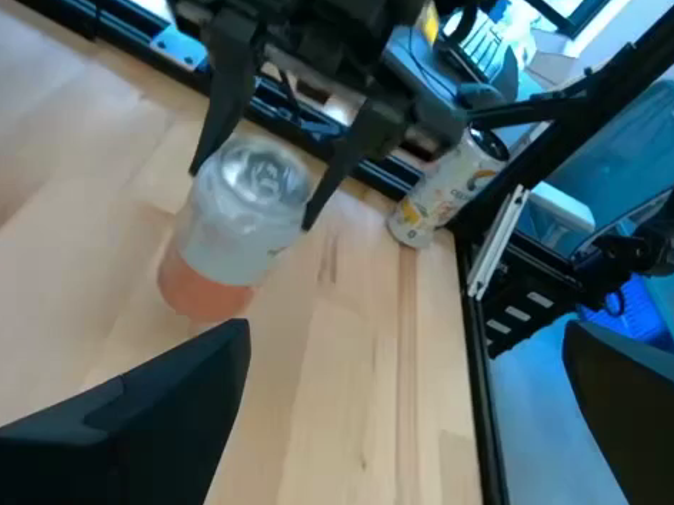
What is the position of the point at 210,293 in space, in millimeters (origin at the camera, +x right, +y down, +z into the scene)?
(-76, 25, 284)

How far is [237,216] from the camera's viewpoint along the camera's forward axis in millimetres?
245

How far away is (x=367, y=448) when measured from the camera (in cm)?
36.5

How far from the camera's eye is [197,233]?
0.260 meters

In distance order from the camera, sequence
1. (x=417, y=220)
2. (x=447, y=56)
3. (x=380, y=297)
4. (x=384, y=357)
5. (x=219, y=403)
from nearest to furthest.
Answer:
(x=219, y=403), (x=384, y=357), (x=380, y=297), (x=417, y=220), (x=447, y=56)

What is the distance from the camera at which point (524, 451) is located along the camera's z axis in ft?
5.139

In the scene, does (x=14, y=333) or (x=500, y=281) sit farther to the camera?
(x=500, y=281)

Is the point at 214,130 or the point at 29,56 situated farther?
the point at 29,56

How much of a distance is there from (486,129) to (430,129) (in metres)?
0.269

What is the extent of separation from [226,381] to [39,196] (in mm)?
338

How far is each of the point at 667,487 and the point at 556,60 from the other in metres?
3.427

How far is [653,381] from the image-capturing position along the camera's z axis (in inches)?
2.92

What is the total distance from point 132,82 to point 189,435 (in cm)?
49.1

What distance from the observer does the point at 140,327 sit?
1.092 ft

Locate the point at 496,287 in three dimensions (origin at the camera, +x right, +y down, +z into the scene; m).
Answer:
(0.241, 0.053, 0.684)

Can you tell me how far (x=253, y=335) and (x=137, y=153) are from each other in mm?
203

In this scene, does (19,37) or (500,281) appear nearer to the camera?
(19,37)

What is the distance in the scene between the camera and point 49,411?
0.065m

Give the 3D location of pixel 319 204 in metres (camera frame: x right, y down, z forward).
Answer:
(-0.010, -0.027, 0.265)

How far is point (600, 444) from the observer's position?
89mm

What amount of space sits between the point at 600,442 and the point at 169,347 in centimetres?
30.1

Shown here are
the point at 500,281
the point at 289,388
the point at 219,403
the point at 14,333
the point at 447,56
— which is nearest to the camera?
the point at 219,403

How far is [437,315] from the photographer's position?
51.0 centimetres
